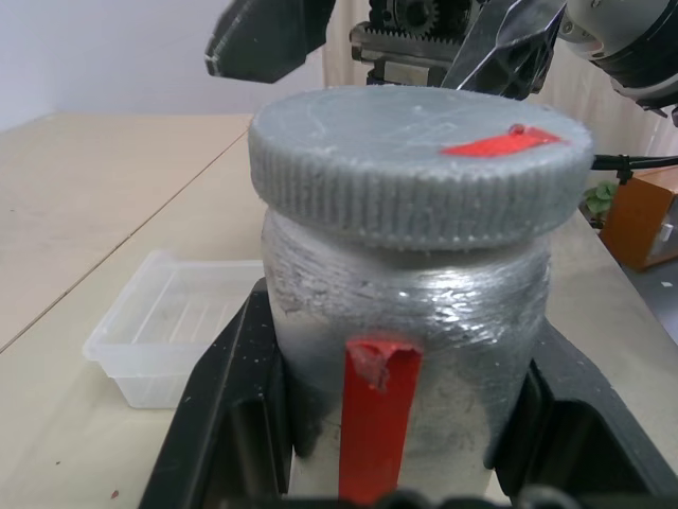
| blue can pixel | not found |
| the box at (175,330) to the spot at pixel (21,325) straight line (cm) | 11.3 |
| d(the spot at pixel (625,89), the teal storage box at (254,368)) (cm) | not visible |
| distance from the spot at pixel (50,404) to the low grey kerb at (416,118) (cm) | not in the image |
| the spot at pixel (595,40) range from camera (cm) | 22.8 |
